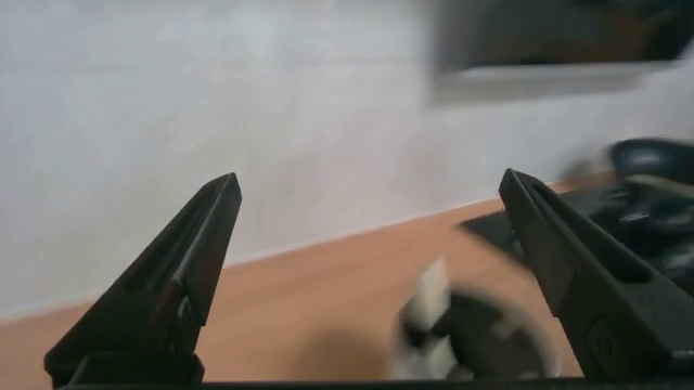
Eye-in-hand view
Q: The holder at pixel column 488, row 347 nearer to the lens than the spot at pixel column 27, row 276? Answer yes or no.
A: Yes.
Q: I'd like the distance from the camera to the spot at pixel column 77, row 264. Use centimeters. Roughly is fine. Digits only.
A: 60
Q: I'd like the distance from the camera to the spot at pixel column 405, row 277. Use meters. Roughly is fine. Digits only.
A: 0.70
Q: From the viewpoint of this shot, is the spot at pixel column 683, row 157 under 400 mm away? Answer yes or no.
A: No.
